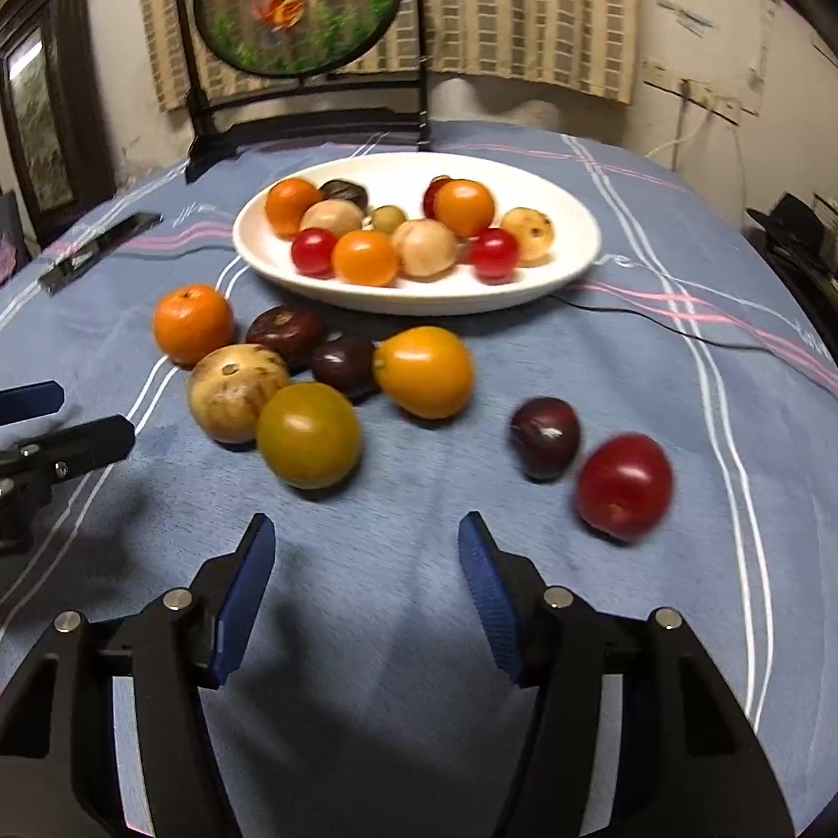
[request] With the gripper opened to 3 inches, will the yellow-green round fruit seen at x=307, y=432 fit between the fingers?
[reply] Yep.
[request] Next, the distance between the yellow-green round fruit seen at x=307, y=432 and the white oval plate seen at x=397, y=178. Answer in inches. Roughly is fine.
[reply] About 12 inches.
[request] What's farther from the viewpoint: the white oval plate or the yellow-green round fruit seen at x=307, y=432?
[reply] The white oval plate.
